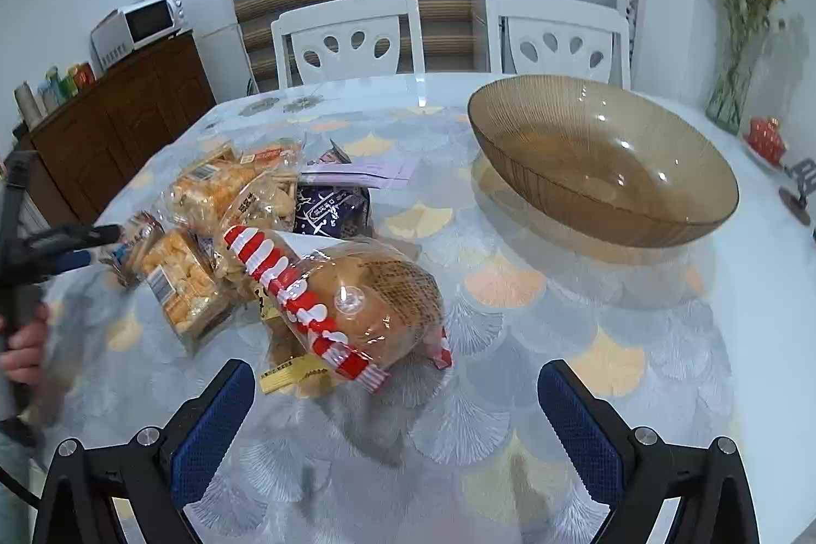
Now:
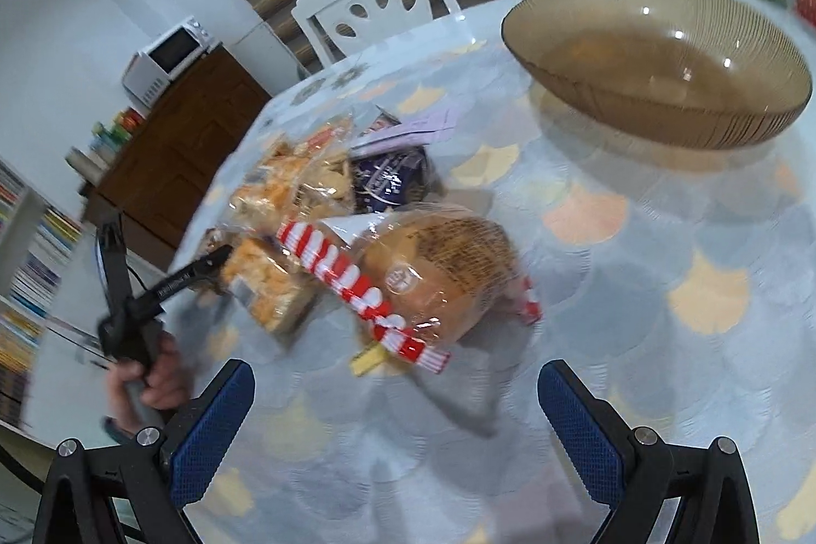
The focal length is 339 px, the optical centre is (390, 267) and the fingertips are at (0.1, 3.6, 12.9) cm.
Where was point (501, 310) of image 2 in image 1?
[417, 352]
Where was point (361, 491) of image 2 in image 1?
[259, 509]
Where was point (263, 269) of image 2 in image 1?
[186, 266]
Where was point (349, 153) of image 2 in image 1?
[299, 177]
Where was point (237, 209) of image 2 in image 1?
[176, 199]
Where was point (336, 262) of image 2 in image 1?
[284, 273]
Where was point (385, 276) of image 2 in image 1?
[334, 295]
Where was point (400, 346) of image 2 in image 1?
[342, 361]
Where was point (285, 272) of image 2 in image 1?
[207, 275]
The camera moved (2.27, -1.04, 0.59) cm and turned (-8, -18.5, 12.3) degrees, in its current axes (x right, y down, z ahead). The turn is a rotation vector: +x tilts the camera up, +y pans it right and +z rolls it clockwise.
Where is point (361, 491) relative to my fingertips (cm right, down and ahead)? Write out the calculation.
Match in image 1: (259, 509)
Lens distortion: too large to triangulate
Depth ~ 16.2 cm
Right of the camera ~ -1.6 cm
Down from the camera ~ 12.8 cm
Offset = (right, down, depth) - fingertips = (-1.6, 12.8, 16.2) - (0.1, 3.6, 12.9) = (-1.7, 9.2, 3.3) cm
Between the fingers? no
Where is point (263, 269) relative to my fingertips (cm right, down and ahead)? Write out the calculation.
Match in image 1: (186, 266)
Lens distortion: too large to triangulate
Depth ~ 24.2 cm
Right of the camera ~ -9.5 cm
Down from the camera ~ 0.1 cm
Offset = (right, down, depth) - fingertips = (-9.5, 0.1, 24.2) - (0.1, 3.6, 12.9) = (-9.6, -3.5, 11.3) cm
Between the fingers? no
